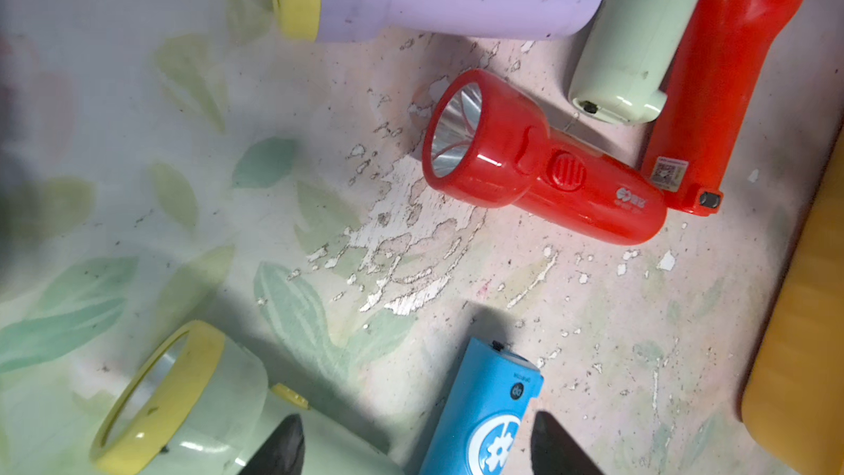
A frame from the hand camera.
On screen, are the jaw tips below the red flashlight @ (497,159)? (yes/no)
Yes.
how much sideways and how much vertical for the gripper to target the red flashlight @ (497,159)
Correction is 1.1 inches to the right and 1.9 inches up.
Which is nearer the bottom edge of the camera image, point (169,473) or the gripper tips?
Point (169,473) is nearer the bottom of the camera image than the gripper tips.
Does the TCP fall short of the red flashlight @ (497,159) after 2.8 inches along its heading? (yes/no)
No.
